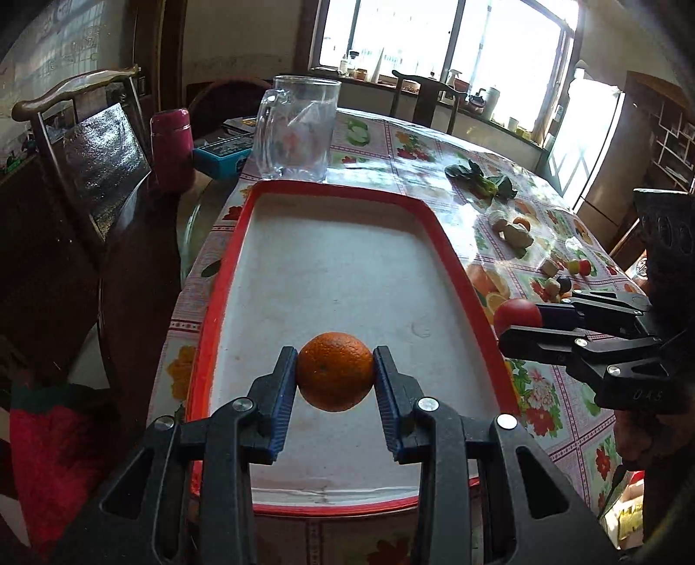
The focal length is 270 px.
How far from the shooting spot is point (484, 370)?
0.595 ft

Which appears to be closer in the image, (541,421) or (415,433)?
(415,433)

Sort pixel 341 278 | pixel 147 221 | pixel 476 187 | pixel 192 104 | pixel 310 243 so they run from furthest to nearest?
pixel 192 104
pixel 476 187
pixel 147 221
pixel 310 243
pixel 341 278

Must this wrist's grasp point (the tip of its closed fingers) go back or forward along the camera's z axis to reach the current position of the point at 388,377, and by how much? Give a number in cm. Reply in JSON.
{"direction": "back", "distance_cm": 3.5}

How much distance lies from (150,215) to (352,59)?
5.353 feet

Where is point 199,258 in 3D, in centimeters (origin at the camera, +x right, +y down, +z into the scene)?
(-12.8, -2.6, 23.1)

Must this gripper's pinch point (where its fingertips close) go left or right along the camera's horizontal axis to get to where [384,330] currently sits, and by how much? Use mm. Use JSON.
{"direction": "right", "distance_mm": 40}

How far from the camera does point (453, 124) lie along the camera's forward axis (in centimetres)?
127.2

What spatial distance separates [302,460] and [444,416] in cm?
10.2

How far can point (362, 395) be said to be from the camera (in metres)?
0.11

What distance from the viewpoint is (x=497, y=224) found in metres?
0.35

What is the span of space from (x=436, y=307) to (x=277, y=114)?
0.861 feet

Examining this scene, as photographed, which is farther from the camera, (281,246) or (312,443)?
(281,246)

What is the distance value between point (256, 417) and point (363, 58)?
185.5 cm

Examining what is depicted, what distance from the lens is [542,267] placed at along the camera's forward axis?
0.31 meters

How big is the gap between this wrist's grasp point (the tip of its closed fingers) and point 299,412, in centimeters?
5.4

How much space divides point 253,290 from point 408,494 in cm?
19.0

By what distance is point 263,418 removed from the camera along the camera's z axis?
2.92 inches

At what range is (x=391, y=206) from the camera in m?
0.31

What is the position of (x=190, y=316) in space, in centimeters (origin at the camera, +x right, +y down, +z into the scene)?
(-11.3, 2.4, 18.8)

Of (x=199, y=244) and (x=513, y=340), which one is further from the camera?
(x=199, y=244)

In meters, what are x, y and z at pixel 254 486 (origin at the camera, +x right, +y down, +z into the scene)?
(-0.046, 0.115, 0.116)

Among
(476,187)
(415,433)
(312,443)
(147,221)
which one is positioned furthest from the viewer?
(476,187)

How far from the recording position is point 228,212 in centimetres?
28.6

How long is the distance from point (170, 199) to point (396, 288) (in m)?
0.36

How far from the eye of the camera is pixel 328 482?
0.412 ft

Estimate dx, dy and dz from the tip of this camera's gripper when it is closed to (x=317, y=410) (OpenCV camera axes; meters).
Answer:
(-0.010, 0.044, 0.025)
